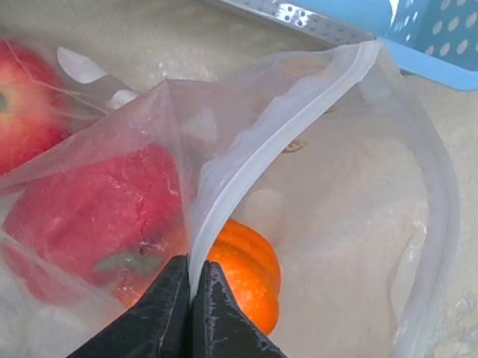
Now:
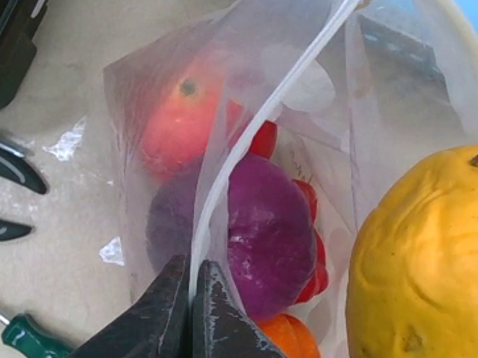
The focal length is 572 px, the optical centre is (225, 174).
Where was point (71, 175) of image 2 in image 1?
out of view
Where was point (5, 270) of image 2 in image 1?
out of view
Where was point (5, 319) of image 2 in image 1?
out of view
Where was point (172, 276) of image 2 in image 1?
on the gripper
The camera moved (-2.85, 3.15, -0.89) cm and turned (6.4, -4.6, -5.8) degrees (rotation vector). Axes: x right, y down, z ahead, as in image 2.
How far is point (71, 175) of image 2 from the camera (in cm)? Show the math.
Same point in image 1: out of view, so can't triangulate
Depth by eye: about 33.7 cm
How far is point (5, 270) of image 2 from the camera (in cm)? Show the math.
Same point in image 1: out of view, so can't triangulate
Depth by eye: about 33.4 cm
